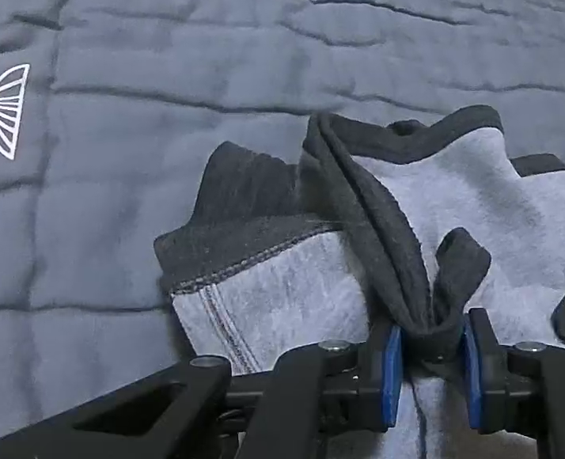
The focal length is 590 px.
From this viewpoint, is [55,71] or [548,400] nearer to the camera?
[548,400]

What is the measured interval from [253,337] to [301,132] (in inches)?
5.73

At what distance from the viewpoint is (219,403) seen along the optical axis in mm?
96

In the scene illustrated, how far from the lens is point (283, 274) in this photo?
0.18 metres

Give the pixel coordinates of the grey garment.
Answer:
[420,241]

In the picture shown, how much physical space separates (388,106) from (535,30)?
0.26m

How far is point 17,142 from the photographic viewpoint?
23.2 centimetres

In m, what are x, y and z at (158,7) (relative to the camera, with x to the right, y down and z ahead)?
(-0.076, -0.123, 0.319)

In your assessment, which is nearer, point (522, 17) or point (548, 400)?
point (548, 400)

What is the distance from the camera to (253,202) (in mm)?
200

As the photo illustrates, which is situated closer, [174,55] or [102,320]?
[102,320]

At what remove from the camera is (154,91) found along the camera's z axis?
10.87 inches

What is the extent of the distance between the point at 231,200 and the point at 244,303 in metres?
0.04

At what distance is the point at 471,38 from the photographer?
44.1cm

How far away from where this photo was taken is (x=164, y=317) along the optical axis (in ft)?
0.69

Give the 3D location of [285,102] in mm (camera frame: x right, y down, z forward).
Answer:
(0, -65, 304)

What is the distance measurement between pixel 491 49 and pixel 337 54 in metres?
0.16

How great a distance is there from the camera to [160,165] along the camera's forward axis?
25.3 centimetres
